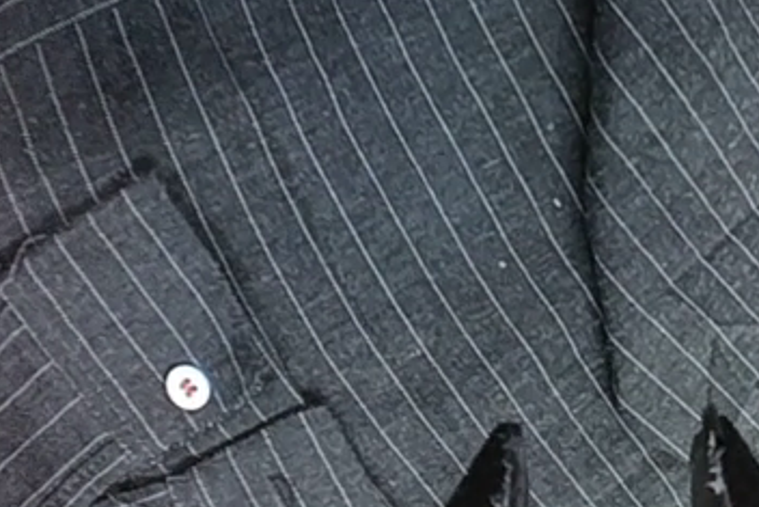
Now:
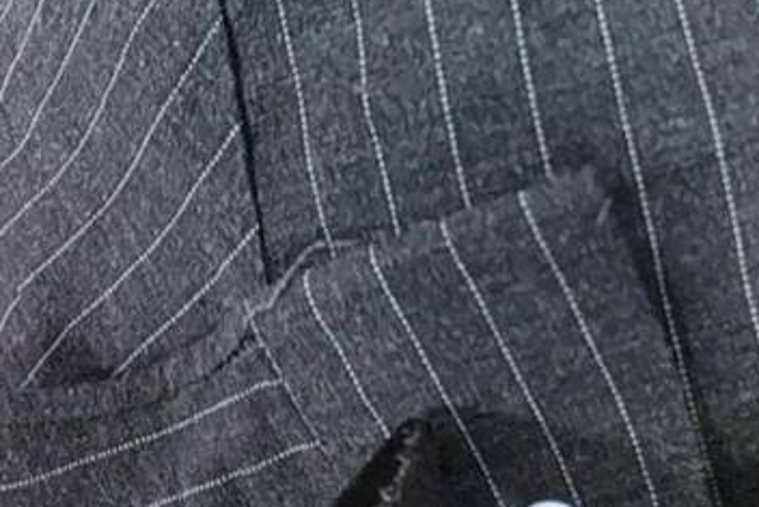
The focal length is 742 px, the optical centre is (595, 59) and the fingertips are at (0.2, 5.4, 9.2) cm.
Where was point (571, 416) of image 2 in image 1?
[177, 311]
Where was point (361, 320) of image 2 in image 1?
[59, 277]
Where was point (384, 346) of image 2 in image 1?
[74, 290]
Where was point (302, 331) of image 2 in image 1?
[30, 291]
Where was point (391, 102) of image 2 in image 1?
[46, 154]
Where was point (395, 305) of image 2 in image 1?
[74, 264]
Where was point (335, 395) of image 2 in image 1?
[55, 328]
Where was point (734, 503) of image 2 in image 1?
[278, 345]
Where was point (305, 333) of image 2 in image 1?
[31, 292]
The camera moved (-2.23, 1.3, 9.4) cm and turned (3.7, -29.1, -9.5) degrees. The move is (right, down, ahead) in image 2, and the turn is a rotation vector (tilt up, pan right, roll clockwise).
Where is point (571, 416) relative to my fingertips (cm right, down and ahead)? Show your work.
In image 1: (177, 311)
Lens distortion: large, but it has little effect on this depth
Without the rotation = (177, 311) rotated by (-3.7, 29.1, 9.5) degrees = (552, 291)
Disparity in y = 291 - 416 = -125 px
Pixels from centre = 291 - 59 = 232 px
Depth = (focal length · move down - pixels from centre · move ahead) / disparity = (742 · 1.3 - 232 · 9.4) / (-125) = (964.6 - 2180.8) / (-125) = -1216.2 / (-125) = 9.7 cm
Right of the camera ≈ -0.4 cm
Down from the camera ≈ 5.1 cm
Offset = (right, down, depth) - fingertips = (-0.4, 5.1, 9.7) - (0.2, 5.4, 9.2) = (-0.6, -0.3, 0.5) cm
Between the fingers? maybe
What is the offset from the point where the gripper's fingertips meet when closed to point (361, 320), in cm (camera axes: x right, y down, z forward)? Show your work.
In image 1: (59, 277)
Lens distortion: too large to triangulate
Depth by eye ≈ 9.6 cm
Right of the camera ≈ -3.3 cm
Down from the camera ≈ 3.6 cm
Offset = (right, down, depth) - fingertips = (-3.3, 3.6, 9.6) - (0.2, 5.4, 9.2) = (-3.5, -1.8, 0.4) cm
Between the fingers? maybe
